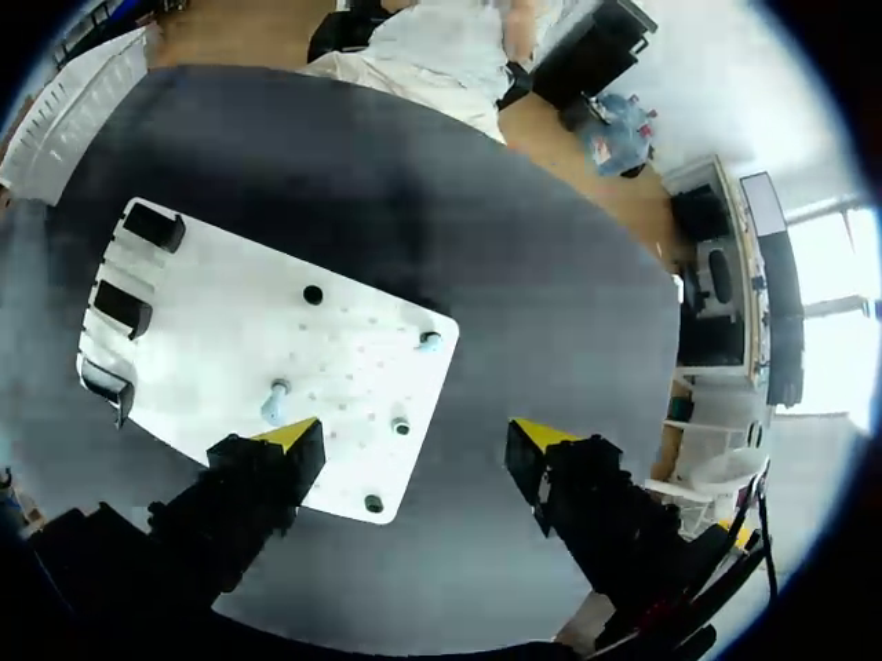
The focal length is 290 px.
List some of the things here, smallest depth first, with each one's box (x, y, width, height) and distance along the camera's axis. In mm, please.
1. white board: [80, 215, 379, 308], 159 mm
2. clear plastic bag: [577, 94, 78, 82], 1142 mm

